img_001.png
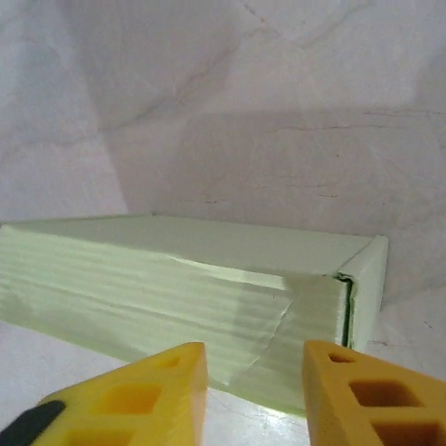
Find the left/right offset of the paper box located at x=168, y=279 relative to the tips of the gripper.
0.03 m left
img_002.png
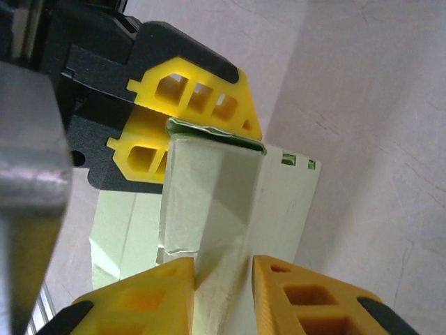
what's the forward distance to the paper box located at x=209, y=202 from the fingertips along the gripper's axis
0.01 m
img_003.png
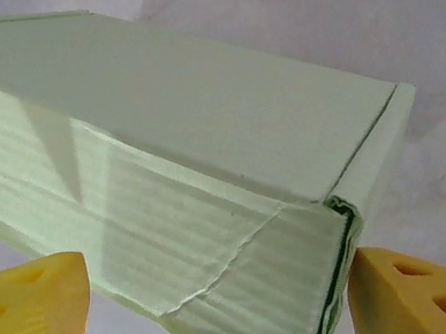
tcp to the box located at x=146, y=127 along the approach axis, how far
0.02 m
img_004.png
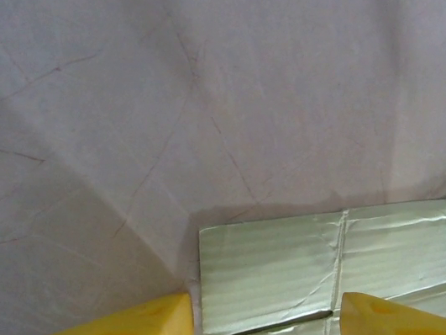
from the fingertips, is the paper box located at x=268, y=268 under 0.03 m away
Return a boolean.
True
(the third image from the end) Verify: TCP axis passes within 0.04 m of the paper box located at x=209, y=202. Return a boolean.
True
